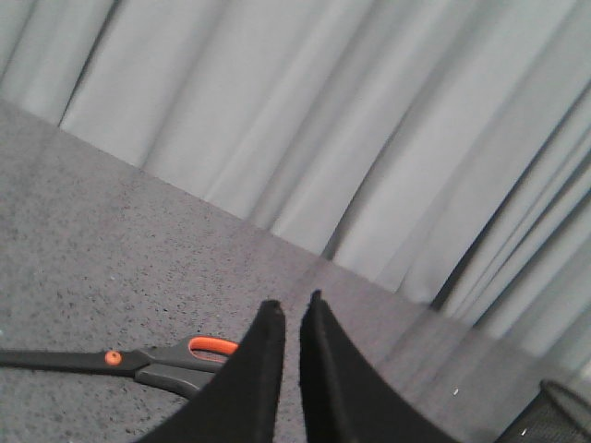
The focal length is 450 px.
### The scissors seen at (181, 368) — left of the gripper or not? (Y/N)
Y

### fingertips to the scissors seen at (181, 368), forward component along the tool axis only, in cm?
15.5 cm

